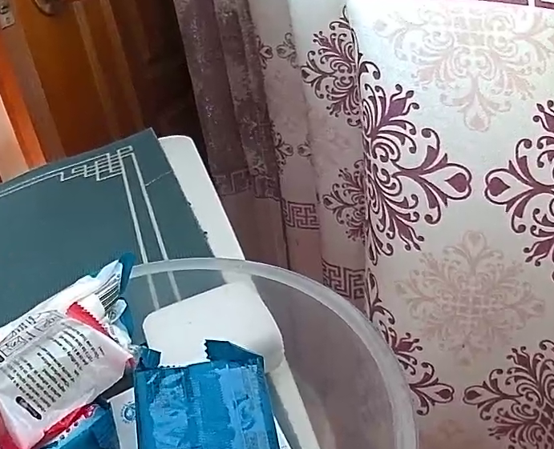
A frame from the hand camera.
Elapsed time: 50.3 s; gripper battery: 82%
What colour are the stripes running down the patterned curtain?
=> The curtain doesn't have plain stripes; it is decorated with ornate floral scroll motifs.
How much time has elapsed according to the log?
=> The elapsed time is 50.3 s.
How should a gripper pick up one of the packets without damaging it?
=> Pinch it gently and lift it slowly, since the thin wrapper could tear or crush.
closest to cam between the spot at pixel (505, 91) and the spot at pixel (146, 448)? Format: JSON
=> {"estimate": "spot at pixel (146, 448)"}
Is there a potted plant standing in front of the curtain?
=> No, there is no potted plant in front of the curtain.
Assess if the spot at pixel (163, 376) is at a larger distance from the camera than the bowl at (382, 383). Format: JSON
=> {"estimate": false}
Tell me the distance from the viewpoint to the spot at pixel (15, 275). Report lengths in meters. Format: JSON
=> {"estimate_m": 0.352}
